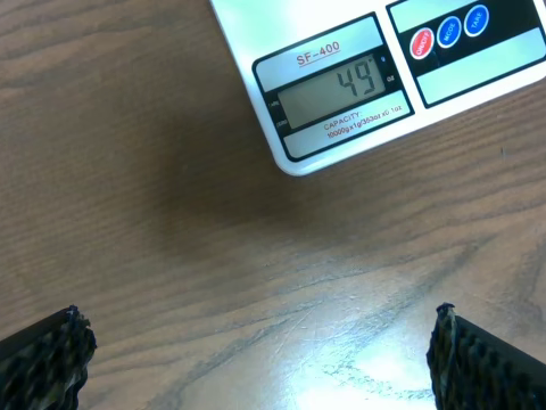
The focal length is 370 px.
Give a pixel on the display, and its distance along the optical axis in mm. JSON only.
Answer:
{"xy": [338, 91], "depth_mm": 186}

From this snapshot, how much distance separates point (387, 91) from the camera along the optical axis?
186mm

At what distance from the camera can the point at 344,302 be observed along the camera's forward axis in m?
0.194

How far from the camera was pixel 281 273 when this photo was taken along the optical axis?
0.196 metres

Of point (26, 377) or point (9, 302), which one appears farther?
point (9, 302)

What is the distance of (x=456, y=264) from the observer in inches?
7.64

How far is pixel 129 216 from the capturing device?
201mm

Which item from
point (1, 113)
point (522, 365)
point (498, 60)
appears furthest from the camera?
point (1, 113)

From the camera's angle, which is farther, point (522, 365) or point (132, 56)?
point (132, 56)

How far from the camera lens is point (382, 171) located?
0.199m

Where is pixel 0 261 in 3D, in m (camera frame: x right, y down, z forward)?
(-0.154, 0.032, 0.201)

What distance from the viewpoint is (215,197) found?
20.0 centimetres

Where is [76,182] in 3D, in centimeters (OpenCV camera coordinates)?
(-11.1, -1.2, 20.4)

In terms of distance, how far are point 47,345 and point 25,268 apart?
5.86 inches

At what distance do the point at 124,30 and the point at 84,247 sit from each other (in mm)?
127

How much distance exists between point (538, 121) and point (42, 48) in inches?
11.05

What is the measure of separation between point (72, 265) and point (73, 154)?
6.3 centimetres

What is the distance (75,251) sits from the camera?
0.201m
